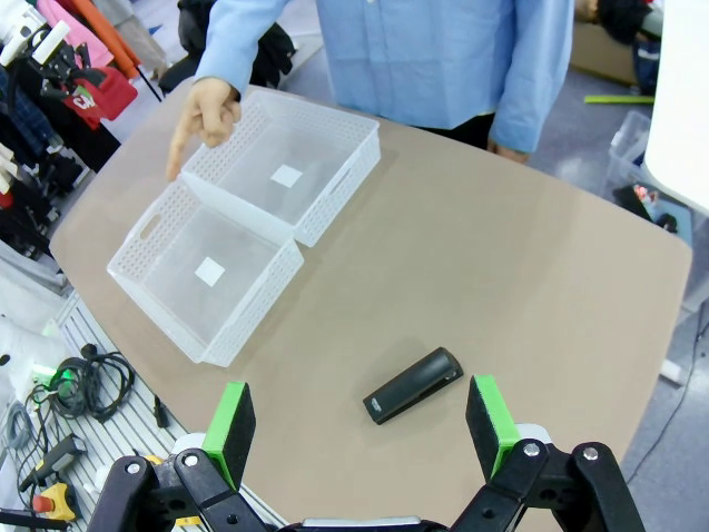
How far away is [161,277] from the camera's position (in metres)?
0.65

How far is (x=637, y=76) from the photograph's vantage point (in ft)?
5.17

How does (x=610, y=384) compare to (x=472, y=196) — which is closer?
(x=610, y=384)

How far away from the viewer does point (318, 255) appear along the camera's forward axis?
0.59 meters

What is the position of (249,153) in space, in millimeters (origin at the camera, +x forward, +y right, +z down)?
(736, -199, -216)

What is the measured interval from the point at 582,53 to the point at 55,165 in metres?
3.71

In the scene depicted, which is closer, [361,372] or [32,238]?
[361,372]

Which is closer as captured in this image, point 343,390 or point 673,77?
point 343,390

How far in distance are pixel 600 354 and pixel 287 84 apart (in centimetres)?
244.4

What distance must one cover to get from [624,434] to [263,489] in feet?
1.48

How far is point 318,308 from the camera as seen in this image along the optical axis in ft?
1.81

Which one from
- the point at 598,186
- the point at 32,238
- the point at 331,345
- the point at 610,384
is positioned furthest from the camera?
the point at 32,238

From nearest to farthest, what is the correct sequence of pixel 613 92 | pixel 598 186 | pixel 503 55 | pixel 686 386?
1. pixel 503 55
2. pixel 686 386
3. pixel 598 186
4. pixel 613 92

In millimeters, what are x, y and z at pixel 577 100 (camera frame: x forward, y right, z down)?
(1763, 1154, -865)

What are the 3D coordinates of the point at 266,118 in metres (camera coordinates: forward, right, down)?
(0.747, -0.172, -0.290)

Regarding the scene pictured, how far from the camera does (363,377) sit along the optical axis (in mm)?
491

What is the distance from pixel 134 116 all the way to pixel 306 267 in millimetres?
2861

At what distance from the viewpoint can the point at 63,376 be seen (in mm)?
754

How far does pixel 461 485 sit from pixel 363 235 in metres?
0.36

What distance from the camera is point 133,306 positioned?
2.121 feet

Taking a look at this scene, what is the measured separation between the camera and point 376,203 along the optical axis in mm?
607

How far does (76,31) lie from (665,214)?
232.3cm

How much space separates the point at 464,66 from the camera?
1.862 feet
